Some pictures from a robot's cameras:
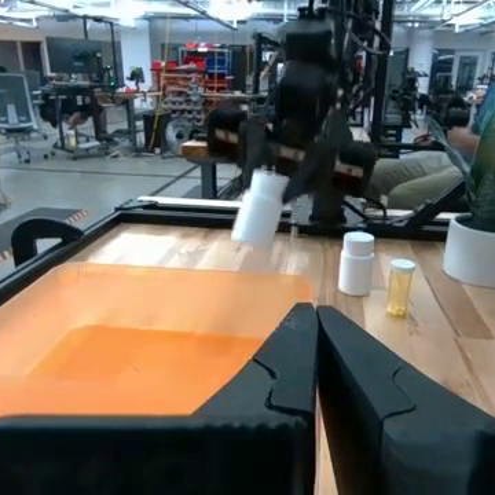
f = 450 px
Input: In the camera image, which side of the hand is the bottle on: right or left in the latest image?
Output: Right
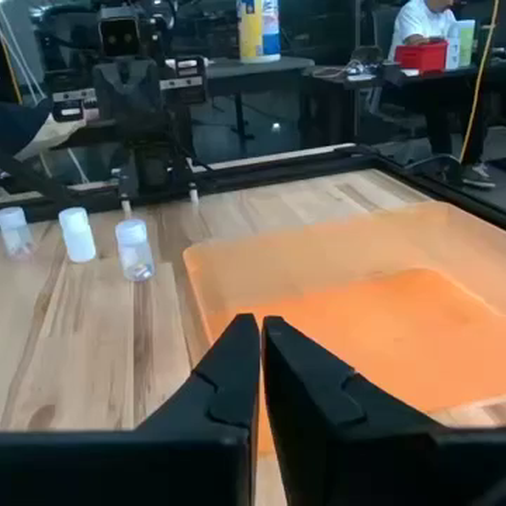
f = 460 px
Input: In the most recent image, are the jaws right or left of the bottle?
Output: Right
